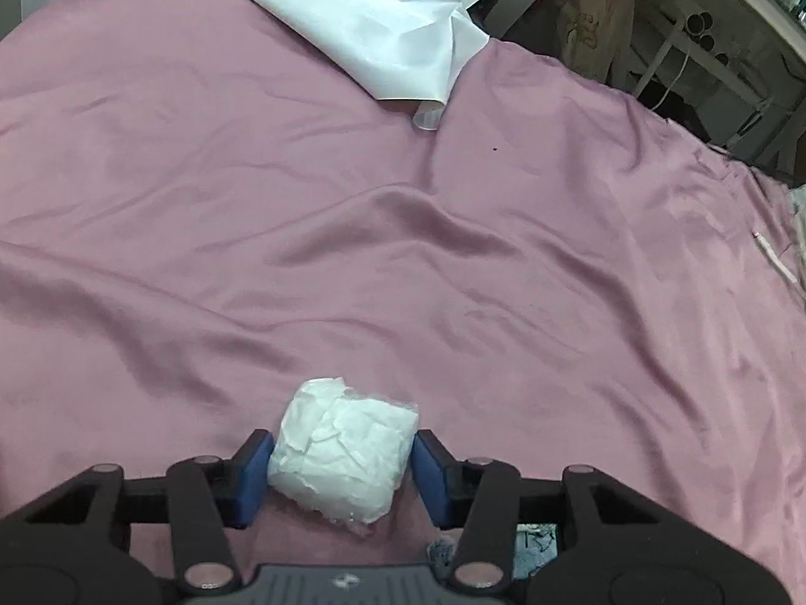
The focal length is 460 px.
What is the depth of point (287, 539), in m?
0.144
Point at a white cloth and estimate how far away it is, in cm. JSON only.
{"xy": [344, 446], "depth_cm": 13.2}
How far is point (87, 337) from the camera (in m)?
0.163
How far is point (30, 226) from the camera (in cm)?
18.3
